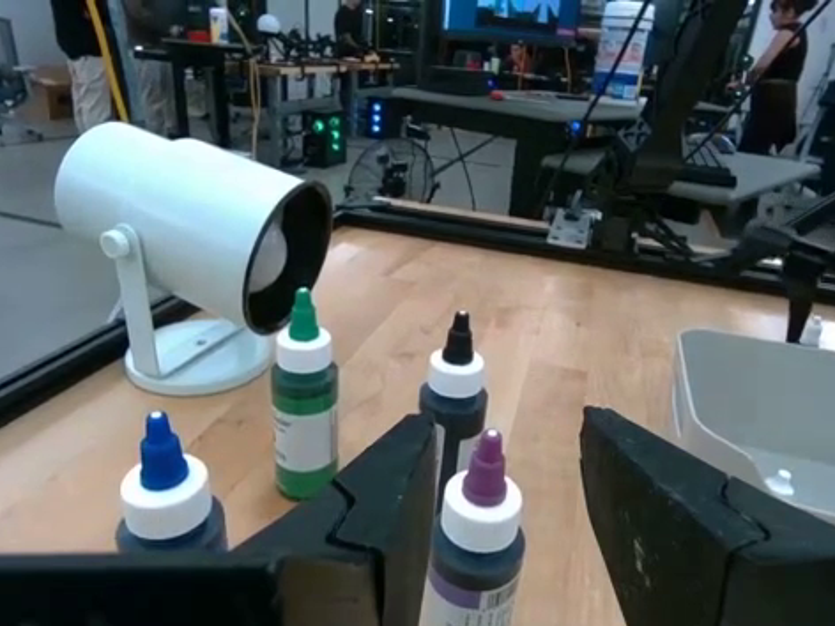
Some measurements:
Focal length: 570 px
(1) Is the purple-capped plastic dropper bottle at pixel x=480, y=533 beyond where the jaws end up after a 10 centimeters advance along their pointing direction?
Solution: No.
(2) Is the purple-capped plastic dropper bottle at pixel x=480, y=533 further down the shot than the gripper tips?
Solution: Yes.
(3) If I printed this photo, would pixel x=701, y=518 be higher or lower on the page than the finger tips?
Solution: Lower.
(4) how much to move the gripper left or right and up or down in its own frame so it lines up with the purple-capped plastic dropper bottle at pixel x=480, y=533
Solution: 0.1 centimeters left / 7.2 centimeters down.
